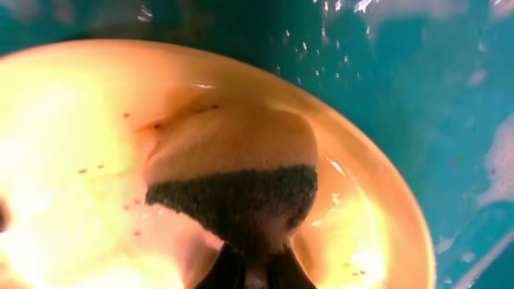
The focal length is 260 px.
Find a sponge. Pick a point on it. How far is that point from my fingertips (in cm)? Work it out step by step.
Where the fingertips would meet: at (254, 239), depth: about 9.5 cm
Sponge: at (230, 171), depth: about 7.8 cm
Ahead = object depth - fingertip depth = 7.8 - 9.5 = -1.7 cm
Right of the fingertips: about -0.7 cm
Down from the fingertips: about -2.6 cm
Total distance = sqrt(ahead^2 + right^2 + down^2) = sqrt((-1.7)^2 + (-0.7)^2 + (-2.6)^2) = 3.2 cm
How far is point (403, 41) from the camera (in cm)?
8.3
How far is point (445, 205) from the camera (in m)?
0.116
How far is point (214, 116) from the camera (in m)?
0.087
